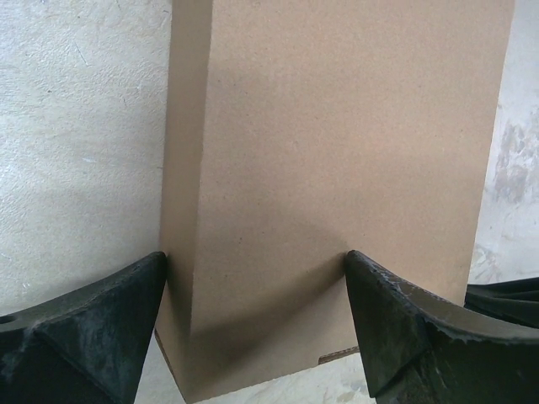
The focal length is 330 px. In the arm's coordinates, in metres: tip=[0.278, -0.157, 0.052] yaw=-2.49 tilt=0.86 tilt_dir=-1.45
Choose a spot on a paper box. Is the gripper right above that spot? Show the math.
Paper box: at (330, 122)
Where the gripper would land: (255, 259)
Gap right in the picture ~ 0.022 m
Gap up in the picture ~ 0.060 m
Picture right, in the arm's axes = (cos(yaw), sin(yaw)) = (cos(-2.49), sin(-2.49)) = (-0.795, -0.606)
Picture up, in the arm's axes = (-sin(yaw), cos(yaw)) = (0.606, -0.795)
Move = gap right * picture right + gap up * picture up = 0.022 * (-0.795, -0.606) + 0.060 * (0.606, -0.795) = (0.019, -0.061) m
New position = tip + move = (0.278, -0.157) + (0.019, -0.061) = (0.297, -0.218) m
Length of the move = sqrt(0.019**2 + (-0.061)**2) = 0.064 m
Lined up (within 0.02 m)? 0.064 >= 0.02, so no
